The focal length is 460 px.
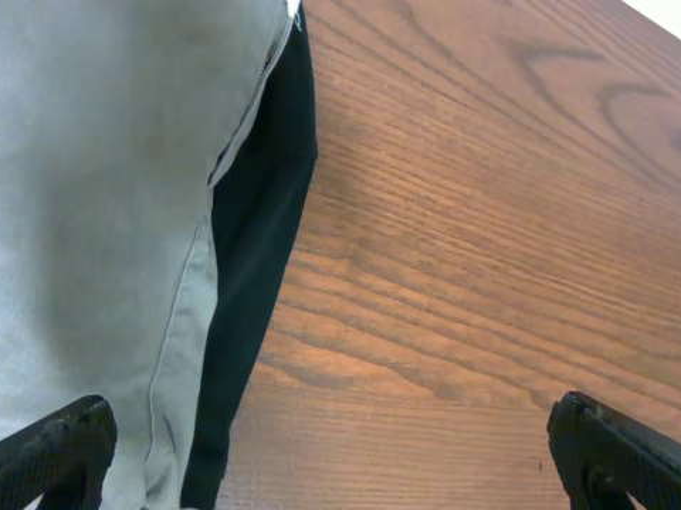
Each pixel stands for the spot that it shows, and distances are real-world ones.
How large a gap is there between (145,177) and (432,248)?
172 mm

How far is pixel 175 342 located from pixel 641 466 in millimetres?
162

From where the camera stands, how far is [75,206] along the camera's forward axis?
17.9 cm

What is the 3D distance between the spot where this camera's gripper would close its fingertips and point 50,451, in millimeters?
50

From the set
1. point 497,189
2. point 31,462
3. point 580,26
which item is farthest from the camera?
point 580,26

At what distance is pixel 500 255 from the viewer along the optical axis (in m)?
0.310

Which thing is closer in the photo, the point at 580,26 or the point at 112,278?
the point at 112,278

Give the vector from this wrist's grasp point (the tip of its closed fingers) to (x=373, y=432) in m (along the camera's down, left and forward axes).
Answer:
(0.065, -0.021, 0.162)

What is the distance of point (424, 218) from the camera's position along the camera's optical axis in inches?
11.28

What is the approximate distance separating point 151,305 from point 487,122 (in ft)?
0.818

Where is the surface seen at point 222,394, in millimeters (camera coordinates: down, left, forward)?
(66, 56, 217)

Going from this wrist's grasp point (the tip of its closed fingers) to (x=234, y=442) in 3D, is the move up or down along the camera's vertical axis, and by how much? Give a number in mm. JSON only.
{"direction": "down", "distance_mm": 58}

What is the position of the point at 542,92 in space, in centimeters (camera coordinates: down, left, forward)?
(-12.1, -15.1, 34.5)

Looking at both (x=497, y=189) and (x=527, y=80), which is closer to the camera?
(x=497, y=189)

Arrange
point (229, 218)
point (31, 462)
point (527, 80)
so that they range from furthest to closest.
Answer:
point (527, 80), point (229, 218), point (31, 462)

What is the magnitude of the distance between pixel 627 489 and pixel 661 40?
485 millimetres

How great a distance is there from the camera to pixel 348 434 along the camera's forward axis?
25.0 centimetres

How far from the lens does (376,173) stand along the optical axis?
27.5 centimetres

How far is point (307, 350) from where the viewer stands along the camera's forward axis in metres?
0.245

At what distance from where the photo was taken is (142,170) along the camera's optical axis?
0.610 feet

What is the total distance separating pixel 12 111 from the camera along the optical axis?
0.581 feet

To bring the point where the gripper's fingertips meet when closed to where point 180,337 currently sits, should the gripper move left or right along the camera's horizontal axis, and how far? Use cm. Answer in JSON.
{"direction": "left", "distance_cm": 6.3}

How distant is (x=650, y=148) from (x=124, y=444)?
445 millimetres

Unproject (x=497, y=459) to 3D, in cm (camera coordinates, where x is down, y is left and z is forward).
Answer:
(13.0, -9.9, 29.2)

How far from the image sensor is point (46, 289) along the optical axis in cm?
17.0

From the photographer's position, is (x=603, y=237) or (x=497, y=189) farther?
(x=603, y=237)

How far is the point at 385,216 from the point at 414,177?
34 millimetres
